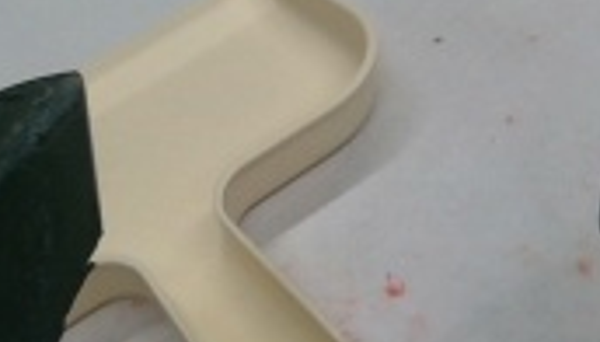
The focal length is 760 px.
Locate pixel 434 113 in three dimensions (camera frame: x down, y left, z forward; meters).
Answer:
(-0.017, -0.040, 0.225)

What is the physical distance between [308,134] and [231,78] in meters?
0.056

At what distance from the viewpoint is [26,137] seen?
0.088 metres

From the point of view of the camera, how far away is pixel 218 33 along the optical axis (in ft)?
0.898

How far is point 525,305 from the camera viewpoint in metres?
0.176

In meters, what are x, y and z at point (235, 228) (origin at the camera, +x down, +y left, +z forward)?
(0.015, 0.017, 0.196)

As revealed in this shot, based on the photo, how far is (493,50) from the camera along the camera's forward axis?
238 millimetres

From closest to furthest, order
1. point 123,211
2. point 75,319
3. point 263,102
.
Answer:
point 75,319 < point 123,211 < point 263,102

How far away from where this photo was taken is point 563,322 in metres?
0.171

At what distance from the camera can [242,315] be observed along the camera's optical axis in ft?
0.614

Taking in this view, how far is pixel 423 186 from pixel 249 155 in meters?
0.048

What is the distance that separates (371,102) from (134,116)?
8.0 cm

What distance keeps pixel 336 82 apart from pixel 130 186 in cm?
7.1

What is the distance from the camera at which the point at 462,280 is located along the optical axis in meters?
0.184

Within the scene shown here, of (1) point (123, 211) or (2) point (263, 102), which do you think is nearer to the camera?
(1) point (123, 211)

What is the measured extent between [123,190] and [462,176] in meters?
0.099

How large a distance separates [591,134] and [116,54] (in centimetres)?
16.2

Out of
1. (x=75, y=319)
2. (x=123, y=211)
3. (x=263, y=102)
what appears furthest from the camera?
(x=263, y=102)

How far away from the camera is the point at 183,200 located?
0.715 ft

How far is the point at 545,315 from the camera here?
174 millimetres

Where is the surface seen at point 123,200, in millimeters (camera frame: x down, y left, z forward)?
(9, 52, 223)

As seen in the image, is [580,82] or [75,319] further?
[580,82]
